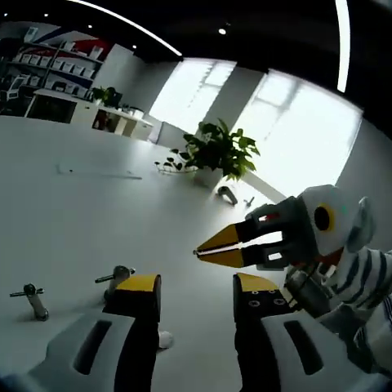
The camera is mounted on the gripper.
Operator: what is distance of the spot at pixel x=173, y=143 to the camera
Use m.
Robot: 1.71m
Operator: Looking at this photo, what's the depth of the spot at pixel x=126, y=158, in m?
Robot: 0.68m
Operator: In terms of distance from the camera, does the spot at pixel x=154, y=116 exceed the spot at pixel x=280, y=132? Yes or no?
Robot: yes
